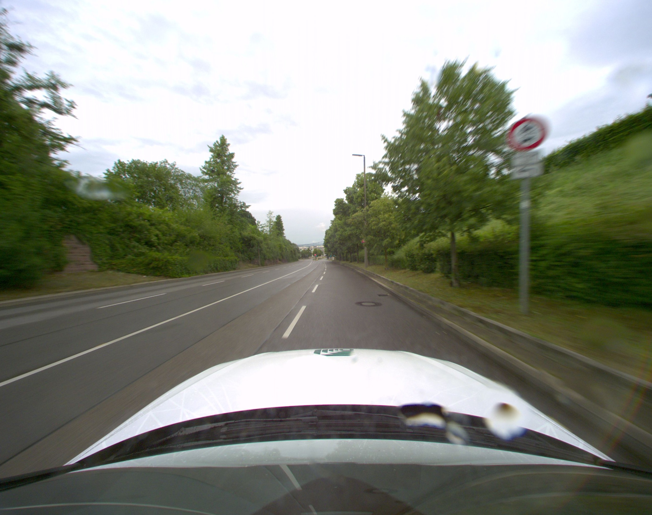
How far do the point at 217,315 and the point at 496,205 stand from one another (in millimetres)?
7674

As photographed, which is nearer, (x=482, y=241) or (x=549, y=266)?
(x=549, y=266)

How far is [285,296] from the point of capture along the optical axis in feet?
31.5

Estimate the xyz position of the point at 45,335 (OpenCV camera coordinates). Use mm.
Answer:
(-5724, 1581, 4908)

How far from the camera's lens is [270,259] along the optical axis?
46.3 meters

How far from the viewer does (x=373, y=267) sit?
73.8ft

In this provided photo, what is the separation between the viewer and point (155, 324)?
5.60 meters

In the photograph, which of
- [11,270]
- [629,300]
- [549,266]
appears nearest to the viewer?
[629,300]

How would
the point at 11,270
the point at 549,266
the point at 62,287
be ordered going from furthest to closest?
the point at 62,287 > the point at 11,270 > the point at 549,266

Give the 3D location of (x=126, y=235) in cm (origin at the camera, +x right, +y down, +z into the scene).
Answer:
(-1384, -137, 1651)

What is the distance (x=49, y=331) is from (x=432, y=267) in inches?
509

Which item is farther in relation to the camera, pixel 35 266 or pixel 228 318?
pixel 35 266

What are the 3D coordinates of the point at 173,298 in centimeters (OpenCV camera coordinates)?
(-600, 160, 934)

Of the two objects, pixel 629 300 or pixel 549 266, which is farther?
pixel 549 266

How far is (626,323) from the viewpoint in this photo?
11.3 ft

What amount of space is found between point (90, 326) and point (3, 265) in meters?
7.24

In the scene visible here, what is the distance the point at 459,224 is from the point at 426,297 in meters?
2.51

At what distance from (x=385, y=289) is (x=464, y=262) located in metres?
3.55

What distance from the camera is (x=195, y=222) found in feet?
80.4

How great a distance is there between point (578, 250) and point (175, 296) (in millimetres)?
12171

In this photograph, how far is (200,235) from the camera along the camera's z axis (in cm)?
2233

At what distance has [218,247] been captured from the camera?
25.6 metres

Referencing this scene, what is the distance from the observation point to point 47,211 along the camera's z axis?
11.6m
